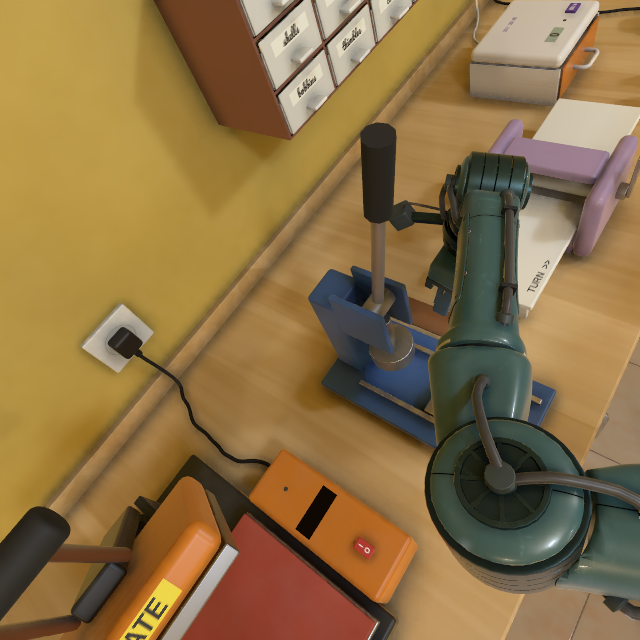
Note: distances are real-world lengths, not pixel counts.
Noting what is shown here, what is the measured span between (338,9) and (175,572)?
0.661m

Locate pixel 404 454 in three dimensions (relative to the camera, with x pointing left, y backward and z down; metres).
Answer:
(-0.117, -0.633, 0.187)

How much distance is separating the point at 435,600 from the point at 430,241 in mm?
556

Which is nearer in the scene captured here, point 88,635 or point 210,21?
point 88,635

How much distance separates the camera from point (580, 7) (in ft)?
2.969

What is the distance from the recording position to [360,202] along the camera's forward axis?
0.928m

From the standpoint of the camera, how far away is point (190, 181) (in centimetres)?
70.0

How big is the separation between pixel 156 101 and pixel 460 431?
579mm

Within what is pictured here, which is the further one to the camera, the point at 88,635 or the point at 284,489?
the point at 284,489

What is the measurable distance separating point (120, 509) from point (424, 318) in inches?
22.26

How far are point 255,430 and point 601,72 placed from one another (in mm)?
986

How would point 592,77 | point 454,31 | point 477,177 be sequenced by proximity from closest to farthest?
point 477,177 < point 592,77 < point 454,31

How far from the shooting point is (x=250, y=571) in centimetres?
53.3

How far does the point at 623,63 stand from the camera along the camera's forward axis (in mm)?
930

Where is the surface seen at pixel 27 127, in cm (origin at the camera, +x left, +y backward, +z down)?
(32.6, -50.7, -21.4)

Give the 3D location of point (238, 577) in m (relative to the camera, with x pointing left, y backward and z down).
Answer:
(0.095, -0.533, 0.301)

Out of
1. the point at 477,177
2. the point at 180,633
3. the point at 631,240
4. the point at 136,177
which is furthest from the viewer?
the point at 631,240

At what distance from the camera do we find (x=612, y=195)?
2.126 ft

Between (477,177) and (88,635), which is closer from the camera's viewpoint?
(88,635)

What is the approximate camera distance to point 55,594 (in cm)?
66.6

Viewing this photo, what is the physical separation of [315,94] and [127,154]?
0.266 meters

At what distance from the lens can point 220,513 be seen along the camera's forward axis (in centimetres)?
42.7

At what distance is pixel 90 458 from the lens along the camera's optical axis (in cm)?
72.9
